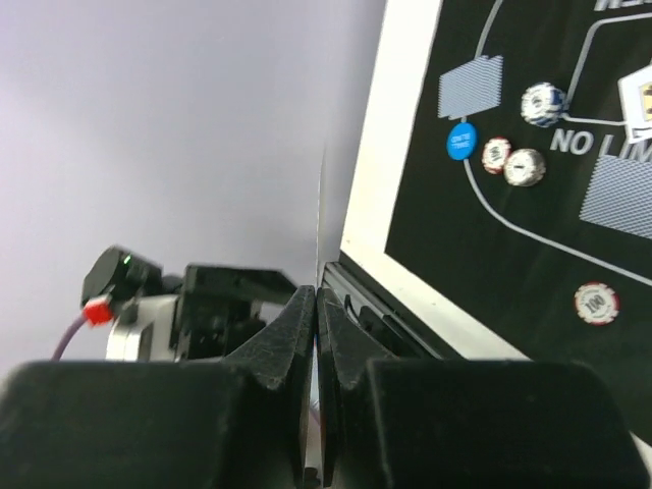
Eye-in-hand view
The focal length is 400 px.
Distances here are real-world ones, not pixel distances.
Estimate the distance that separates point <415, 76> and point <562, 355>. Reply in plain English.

The Euclidean distance from point <415, 76> to point <562, 355> measures 0.463 metres.

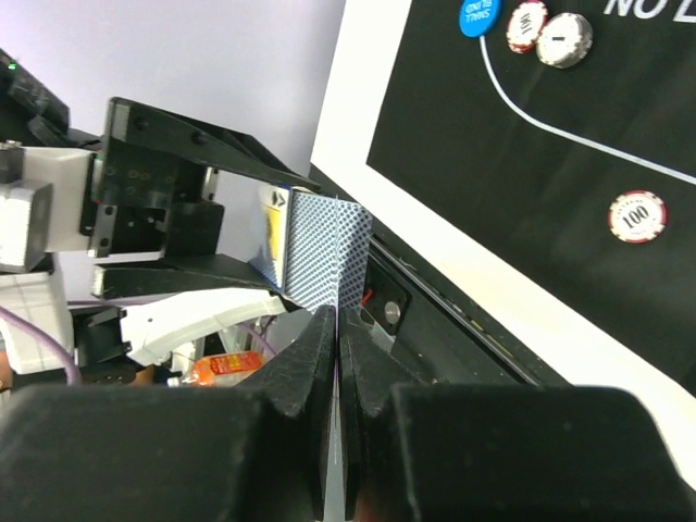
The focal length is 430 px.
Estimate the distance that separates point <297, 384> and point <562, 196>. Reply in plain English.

The Euclidean distance from point <297, 384> to point <562, 196> measures 0.366 metres.

